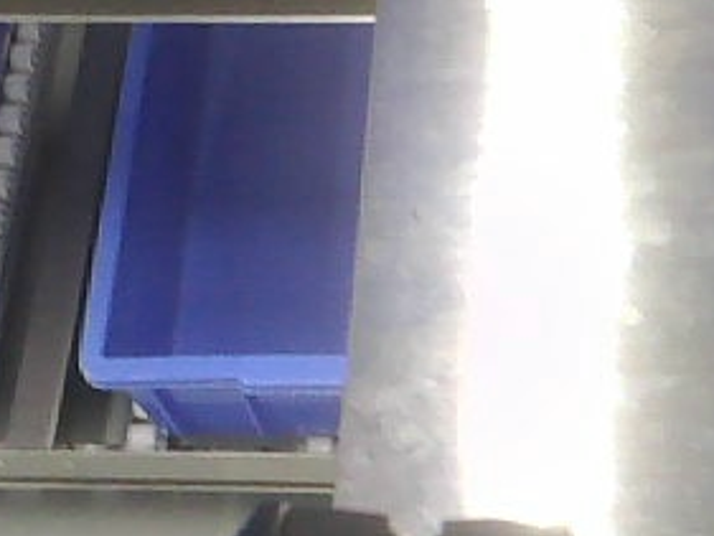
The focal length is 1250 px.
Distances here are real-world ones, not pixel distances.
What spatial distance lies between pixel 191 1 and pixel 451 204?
26.2cm

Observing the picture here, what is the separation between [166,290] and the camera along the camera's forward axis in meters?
1.042

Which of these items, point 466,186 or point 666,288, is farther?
point 466,186

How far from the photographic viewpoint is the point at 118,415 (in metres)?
1.091

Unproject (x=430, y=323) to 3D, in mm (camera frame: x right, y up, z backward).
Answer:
(24, -18, -405)

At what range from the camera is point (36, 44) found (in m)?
1.300

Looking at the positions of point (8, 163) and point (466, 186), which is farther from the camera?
point (8, 163)

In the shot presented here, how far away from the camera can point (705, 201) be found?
42.4 cm

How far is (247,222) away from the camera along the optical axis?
3.650 ft

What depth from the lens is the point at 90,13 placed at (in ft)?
2.147

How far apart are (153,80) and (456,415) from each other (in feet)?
2.315

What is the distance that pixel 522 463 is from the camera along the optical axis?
14.69 inches

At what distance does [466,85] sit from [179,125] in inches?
26.31

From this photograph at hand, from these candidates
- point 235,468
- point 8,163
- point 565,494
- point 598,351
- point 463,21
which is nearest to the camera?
point 565,494

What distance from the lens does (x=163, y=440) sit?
1.068 metres

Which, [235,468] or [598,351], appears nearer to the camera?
[598,351]

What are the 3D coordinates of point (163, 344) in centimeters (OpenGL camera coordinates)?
(-15.7, -6.2, -102.9)

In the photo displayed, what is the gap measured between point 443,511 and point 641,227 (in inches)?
4.83

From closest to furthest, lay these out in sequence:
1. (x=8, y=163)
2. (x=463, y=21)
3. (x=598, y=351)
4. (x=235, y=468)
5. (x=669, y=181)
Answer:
(x=598, y=351) < (x=669, y=181) < (x=463, y=21) < (x=235, y=468) < (x=8, y=163)

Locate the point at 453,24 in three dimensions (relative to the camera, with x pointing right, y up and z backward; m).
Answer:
(0.037, 0.094, -0.483)

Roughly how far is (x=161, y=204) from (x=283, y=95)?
21.0cm

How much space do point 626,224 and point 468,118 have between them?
0.072m

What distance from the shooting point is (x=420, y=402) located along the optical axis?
38.9 cm
